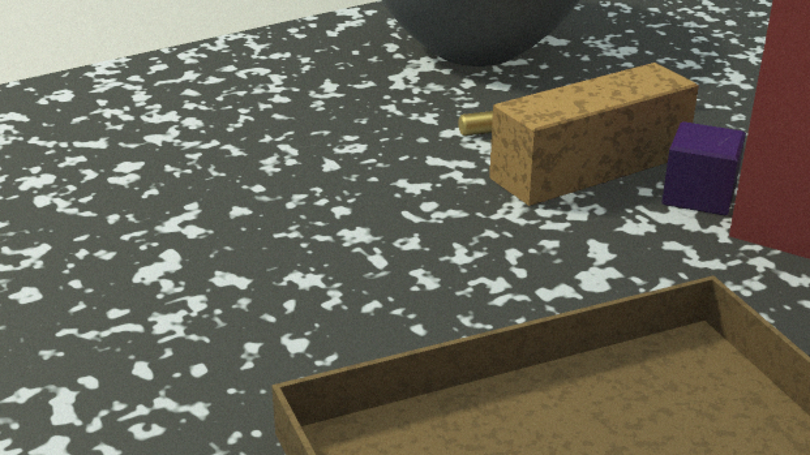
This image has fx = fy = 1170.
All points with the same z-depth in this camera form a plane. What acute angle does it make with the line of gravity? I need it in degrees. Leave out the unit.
30

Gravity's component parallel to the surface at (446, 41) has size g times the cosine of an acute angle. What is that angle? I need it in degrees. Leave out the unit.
40

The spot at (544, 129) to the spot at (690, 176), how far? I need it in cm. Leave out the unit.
5.4

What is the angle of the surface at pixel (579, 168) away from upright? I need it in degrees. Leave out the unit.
0

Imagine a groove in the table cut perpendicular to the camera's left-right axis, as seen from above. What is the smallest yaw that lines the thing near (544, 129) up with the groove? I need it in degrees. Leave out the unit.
59

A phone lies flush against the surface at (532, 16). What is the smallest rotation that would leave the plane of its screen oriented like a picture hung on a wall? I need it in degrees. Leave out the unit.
26

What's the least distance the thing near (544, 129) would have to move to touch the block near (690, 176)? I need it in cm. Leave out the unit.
0.9

